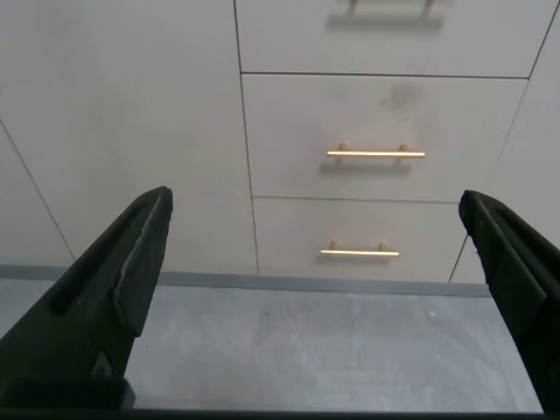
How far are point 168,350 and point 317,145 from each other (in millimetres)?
519

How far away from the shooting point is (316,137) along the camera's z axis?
634 millimetres

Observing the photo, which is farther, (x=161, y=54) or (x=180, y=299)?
(x=180, y=299)

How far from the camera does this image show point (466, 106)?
58.8 centimetres

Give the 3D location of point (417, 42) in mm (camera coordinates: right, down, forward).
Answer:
(193, -236, 529)

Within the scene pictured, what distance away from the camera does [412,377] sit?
72.9 centimetres

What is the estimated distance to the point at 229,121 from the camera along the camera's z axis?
2.042 ft

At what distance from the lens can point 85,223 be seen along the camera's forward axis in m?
0.80

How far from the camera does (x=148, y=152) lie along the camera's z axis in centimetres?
67.0

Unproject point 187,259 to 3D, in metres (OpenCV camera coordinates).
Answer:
(-0.208, 0.111, 0.865)

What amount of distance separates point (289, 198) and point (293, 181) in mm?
41

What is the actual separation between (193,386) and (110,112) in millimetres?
521

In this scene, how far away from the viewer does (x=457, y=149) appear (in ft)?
2.10

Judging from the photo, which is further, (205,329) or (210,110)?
(205,329)

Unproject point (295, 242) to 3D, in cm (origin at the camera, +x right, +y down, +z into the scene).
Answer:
(3.4, 6.7, 80.2)

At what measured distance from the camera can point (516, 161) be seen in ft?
2.14

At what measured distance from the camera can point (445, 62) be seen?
21.47 inches

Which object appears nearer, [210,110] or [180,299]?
[210,110]

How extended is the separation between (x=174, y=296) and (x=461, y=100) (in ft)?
2.35

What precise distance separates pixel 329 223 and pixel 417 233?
18.4 cm

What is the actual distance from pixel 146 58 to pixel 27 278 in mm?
691
